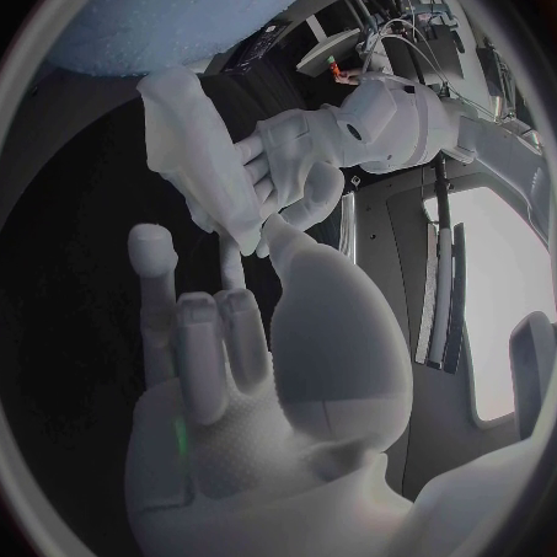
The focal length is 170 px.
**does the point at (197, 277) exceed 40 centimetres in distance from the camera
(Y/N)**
Y

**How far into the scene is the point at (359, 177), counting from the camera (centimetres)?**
The camera is 242.9 centimetres from the point at (359, 177).

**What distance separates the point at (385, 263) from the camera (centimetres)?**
I'd say 156.6 centimetres.

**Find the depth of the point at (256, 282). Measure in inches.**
Roughly 30.8 inches from the viewpoint.

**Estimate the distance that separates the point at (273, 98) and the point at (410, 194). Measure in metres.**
Around 2.005 metres, point to point.

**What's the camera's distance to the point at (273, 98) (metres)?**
1.177 metres.

